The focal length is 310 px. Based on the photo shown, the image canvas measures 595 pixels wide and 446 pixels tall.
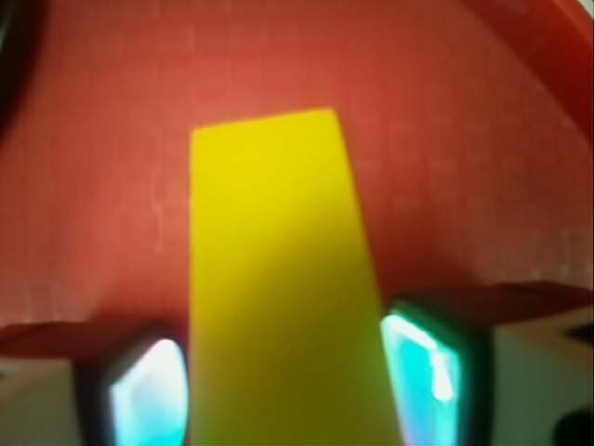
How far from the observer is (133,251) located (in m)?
0.067

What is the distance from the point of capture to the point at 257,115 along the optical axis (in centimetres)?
6.7

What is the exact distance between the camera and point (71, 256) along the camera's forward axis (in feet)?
0.220

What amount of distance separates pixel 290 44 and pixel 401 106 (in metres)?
0.028

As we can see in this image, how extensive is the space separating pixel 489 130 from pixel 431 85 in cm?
1.6

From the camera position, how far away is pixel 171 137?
0.067m

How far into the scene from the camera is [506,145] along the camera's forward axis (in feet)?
0.213

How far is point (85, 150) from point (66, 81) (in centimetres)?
1.8

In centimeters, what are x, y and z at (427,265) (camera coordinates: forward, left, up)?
(6.5, -3.1, -0.8)

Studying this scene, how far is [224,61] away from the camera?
6.7 cm

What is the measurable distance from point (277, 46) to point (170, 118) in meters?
0.029

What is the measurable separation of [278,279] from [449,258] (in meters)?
0.040

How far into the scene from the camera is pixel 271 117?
0.066m

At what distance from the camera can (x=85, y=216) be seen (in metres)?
0.067

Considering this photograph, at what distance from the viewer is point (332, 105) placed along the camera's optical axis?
66 mm

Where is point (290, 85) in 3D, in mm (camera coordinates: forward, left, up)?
(67, -2, 31)

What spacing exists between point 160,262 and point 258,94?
1.68 inches

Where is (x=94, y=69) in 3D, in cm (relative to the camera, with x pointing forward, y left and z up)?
(6.8, 4.4, 3.7)
